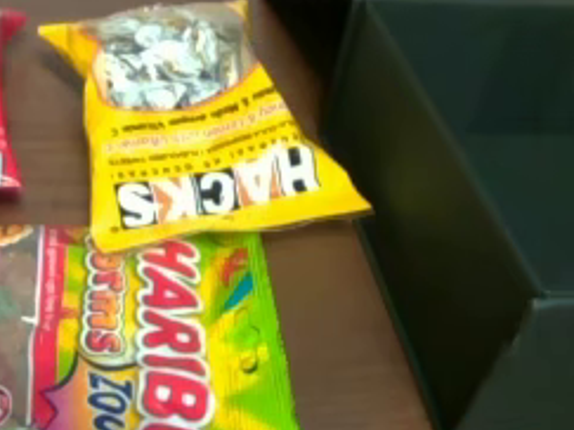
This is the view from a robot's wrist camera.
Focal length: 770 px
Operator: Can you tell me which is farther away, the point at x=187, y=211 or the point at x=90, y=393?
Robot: the point at x=187, y=211
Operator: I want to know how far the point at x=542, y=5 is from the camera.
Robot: 14.8 inches
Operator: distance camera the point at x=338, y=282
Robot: 13.0 inches
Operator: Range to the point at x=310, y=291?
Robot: 12.6 inches
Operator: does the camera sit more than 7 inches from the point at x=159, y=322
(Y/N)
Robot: Y
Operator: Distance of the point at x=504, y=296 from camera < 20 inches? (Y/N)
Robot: Y
